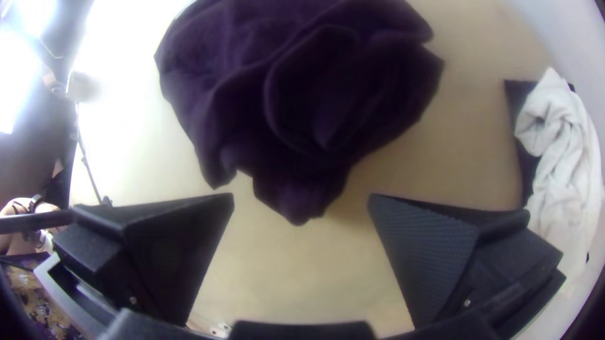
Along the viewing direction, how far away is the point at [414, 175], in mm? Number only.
189

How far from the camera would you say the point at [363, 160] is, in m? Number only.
0.200

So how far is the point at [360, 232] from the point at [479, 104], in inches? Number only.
7.5

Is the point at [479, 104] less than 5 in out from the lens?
No.

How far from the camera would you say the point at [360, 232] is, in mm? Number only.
196

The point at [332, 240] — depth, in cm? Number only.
20.1

